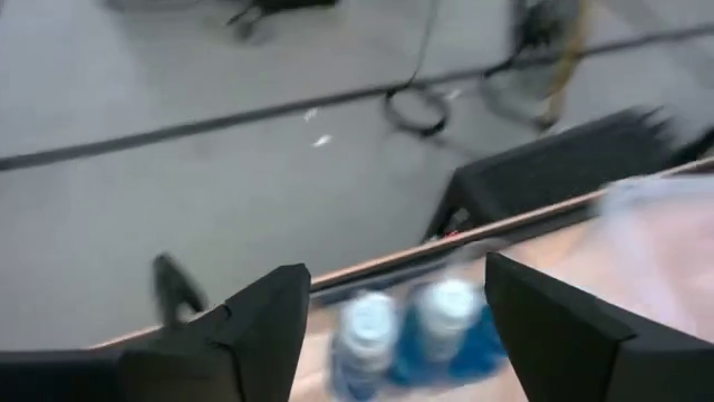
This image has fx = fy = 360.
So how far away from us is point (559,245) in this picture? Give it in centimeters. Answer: 40 cm
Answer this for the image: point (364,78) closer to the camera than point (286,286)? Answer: no
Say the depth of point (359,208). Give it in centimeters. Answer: 138 cm
